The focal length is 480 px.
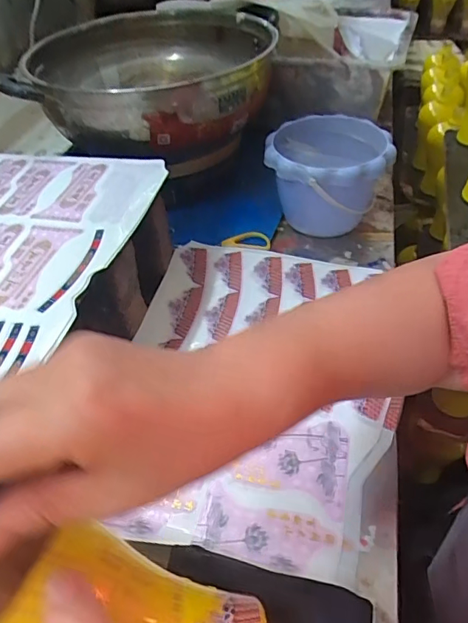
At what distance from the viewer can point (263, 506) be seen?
38.9 centimetres

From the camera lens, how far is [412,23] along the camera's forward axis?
3.308 ft

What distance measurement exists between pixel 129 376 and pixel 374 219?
558 millimetres

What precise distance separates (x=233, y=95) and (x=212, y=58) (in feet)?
0.85

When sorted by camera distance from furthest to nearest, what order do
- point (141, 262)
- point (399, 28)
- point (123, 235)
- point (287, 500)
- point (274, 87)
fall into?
1. point (399, 28)
2. point (274, 87)
3. point (141, 262)
4. point (123, 235)
5. point (287, 500)

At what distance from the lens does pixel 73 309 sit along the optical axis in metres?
0.38

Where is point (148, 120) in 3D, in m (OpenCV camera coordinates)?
(-0.096, -0.215, 0.539)

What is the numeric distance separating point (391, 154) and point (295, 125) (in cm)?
14.6

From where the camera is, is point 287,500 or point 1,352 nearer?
point 1,352

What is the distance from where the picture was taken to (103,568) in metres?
0.25

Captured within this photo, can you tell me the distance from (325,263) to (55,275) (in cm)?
33.5

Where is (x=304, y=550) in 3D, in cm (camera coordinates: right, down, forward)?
(5.4, 18.2, 36.5)

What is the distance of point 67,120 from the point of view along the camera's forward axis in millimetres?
568

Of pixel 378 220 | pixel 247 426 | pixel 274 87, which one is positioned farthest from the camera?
pixel 274 87

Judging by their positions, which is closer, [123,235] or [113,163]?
[123,235]

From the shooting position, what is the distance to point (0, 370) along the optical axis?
34.1 centimetres

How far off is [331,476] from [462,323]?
7.09 inches

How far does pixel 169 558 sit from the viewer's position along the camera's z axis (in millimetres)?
313

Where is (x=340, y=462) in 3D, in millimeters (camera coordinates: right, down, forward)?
(92, 131, 414)

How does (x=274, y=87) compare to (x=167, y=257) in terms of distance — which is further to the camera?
(x=274, y=87)

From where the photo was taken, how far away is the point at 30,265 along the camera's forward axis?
423 millimetres

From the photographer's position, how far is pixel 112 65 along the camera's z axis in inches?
34.23

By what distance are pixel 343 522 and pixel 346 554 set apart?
0.075ft
